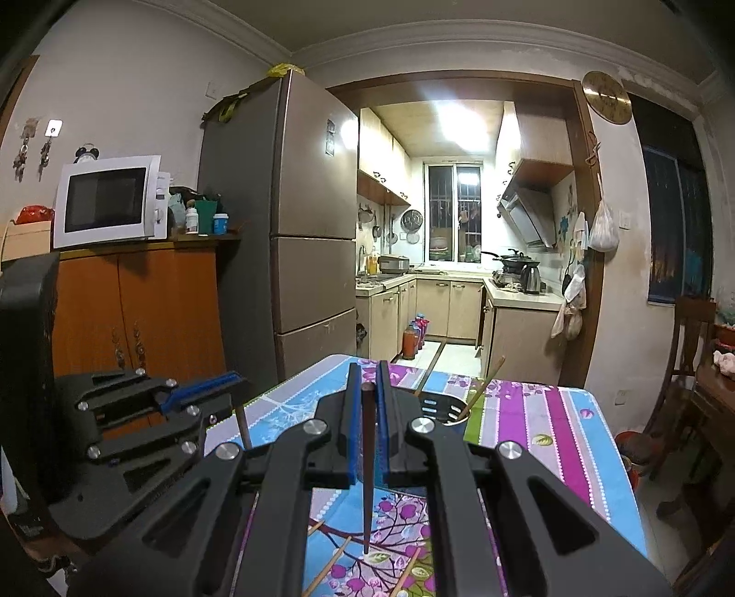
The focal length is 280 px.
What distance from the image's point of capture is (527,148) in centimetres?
134.2

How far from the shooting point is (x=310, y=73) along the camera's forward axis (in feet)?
4.730

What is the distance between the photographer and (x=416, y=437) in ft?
0.247

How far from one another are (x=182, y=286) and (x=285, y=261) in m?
0.387

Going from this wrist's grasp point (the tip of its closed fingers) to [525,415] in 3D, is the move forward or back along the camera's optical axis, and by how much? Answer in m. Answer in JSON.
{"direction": "forward", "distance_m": 0.372}

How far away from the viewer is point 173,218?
2.560 feet

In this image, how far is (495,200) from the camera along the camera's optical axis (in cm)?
315.6

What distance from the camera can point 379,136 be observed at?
2.305 m

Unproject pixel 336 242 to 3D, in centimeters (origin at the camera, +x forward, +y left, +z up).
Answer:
(124.7, 15.0, 27.8)

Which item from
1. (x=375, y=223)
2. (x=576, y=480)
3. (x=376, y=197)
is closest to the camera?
(x=576, y=480)

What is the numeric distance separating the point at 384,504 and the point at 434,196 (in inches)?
145.03

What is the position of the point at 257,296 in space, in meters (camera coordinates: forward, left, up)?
(1.009, 0.424, 0.026)

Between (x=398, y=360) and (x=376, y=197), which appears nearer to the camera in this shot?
(x=398, y=360)

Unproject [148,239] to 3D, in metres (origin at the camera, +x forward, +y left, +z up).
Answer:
(0.688, 0.719, 0.210)

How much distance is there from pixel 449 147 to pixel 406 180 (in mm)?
696

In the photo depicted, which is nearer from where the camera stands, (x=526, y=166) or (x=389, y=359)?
(x=526, y=166)

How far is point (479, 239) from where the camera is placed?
338.5 centimetres

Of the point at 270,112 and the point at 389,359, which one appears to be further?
the point at 389,359

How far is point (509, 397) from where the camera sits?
23.03 inches

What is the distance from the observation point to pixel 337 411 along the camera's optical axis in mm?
92

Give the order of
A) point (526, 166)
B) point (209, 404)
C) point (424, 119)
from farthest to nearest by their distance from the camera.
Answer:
point (424, 119), point (526, 166), point (209, 404)

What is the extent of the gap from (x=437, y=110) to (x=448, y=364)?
7.850ft

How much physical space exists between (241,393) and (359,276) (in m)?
2.522

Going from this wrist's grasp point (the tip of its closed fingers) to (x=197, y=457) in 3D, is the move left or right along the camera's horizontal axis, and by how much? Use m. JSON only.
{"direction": "left", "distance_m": 0.077}

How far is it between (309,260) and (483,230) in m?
2.907

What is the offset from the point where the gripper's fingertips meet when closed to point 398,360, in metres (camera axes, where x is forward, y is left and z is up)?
(2.595, -0.282, -0.517)

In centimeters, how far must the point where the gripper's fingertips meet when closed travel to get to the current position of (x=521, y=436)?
47.5
